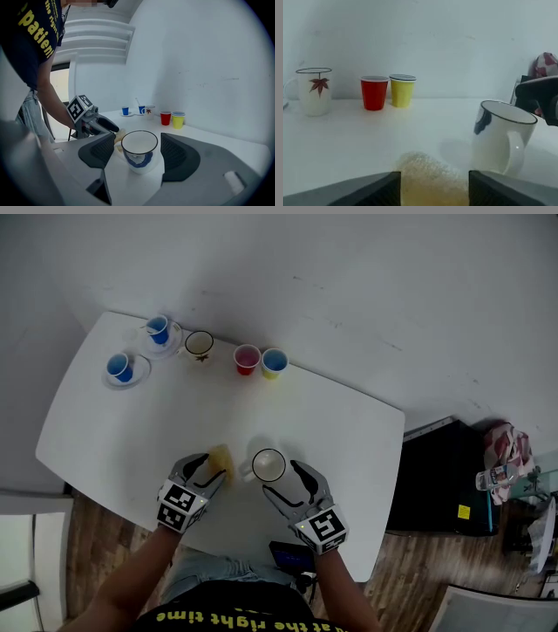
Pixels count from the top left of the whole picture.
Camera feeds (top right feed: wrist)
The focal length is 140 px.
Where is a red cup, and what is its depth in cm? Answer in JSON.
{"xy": [373, 94], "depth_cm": 31.5}
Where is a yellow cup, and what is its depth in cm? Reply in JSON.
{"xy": [402, 92], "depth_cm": 36.0}
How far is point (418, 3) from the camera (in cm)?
37.4
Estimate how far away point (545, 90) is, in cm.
20.4
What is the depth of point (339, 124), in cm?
25.2
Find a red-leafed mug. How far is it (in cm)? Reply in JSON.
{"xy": [314, 92], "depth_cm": 22.7}
